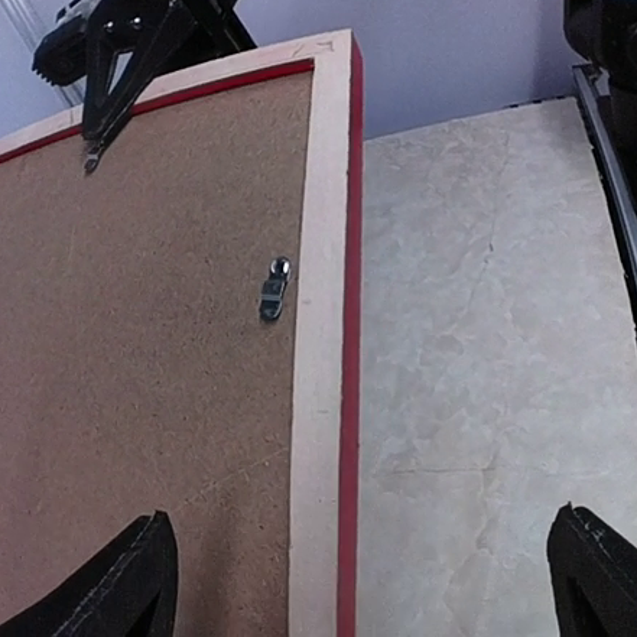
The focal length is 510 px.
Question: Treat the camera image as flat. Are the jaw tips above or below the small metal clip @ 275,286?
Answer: In the camera image, the jaw tips are below the small metal clip @ 275,286.

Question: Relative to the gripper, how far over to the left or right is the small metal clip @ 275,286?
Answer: 2.7 cm to the left.

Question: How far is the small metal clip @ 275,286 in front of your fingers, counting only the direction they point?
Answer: Close to 9.0 cm.

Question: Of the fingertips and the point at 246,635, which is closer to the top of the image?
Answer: The fingertips are nearer the top of the image than the point at 246,635.

